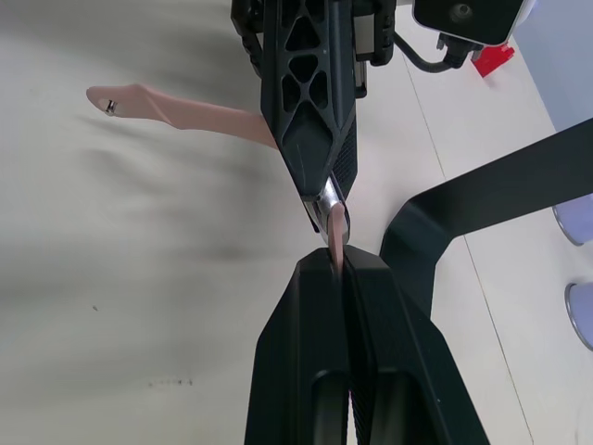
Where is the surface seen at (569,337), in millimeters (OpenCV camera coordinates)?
(277, 115, 367)

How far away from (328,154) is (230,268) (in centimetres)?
9.6

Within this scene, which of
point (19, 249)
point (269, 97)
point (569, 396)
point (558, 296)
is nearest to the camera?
point (269, 97)

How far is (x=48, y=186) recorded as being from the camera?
146 millimetres

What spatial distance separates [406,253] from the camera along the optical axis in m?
0.258

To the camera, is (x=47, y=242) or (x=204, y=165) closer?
(x=47, y=242)

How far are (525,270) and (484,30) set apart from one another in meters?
0.297

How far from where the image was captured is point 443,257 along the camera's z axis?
293 mm

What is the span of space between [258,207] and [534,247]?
34.4 cm

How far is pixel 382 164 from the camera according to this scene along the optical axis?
28.8 centimetres

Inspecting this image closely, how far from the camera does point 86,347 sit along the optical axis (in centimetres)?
13.4

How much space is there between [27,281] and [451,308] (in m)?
0.260

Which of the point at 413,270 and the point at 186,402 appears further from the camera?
the point at 413,270

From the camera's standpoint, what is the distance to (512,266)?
35.3cm

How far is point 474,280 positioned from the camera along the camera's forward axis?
0.305m

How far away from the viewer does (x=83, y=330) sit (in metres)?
0.136

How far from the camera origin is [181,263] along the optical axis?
166mm

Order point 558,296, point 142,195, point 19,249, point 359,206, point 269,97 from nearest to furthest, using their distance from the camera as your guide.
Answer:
point 269,97, point 19,249, point 142,195, point 359,206, point 558,296

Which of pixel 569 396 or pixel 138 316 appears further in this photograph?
pixel 569 396

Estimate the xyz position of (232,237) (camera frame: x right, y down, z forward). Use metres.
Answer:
(-0.033, 0.007, 0.186)

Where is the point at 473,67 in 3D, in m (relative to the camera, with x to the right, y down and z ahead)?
(0.239, -0.212, 0.489)

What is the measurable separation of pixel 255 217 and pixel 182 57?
4.08 inches

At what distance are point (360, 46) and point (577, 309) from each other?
40.4cm
